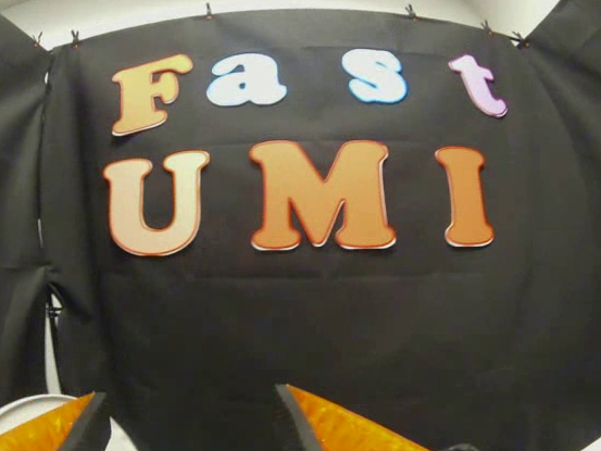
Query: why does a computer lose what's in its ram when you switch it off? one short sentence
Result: ram is volatile memory, so it needs constant power to hold its data.
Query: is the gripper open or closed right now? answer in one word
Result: open
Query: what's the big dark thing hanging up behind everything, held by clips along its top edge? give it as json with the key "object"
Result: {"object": "black cloth backdrop"}
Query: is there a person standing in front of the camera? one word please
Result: no
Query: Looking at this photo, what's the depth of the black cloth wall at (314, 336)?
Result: about 87.3 cm
